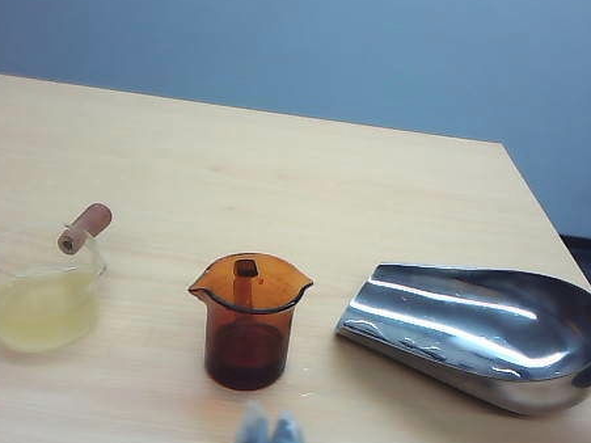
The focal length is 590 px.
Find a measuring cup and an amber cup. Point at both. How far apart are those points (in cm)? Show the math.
Measuring cup: at (41, 285), depth ≈ 34.7 cm
Amber cup: at (250, 291), depth ≈ 35.5 cm
Difference in the image plane ≈ 12.0 cm
Depth difference = 35.5 − 34.7 = 0.8 cm
Straight-line distance = √(difference in the image plane² + depth difference²) = √(12.0² + 0.8²) = 12.0 cm
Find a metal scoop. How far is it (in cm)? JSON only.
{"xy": [524, 341], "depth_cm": 38.4}
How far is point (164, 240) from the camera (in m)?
0.477
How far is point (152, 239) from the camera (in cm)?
47.7
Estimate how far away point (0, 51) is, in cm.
172.2
